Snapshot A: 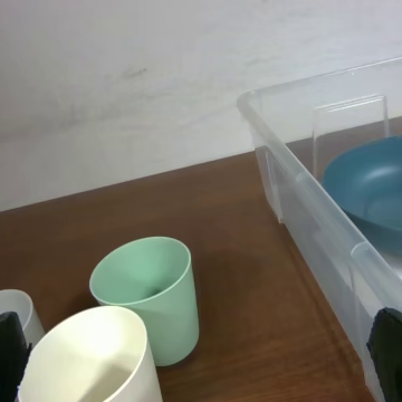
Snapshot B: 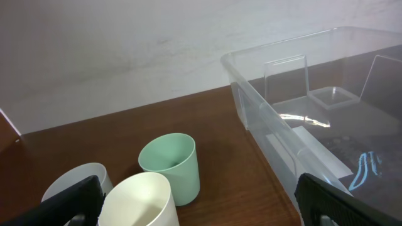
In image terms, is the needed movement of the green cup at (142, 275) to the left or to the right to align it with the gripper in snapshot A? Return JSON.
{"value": "right"}
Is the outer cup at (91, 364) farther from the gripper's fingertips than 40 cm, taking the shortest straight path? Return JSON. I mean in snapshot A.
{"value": false}
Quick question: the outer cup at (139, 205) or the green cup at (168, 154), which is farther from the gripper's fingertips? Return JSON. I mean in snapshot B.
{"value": "green cup"}
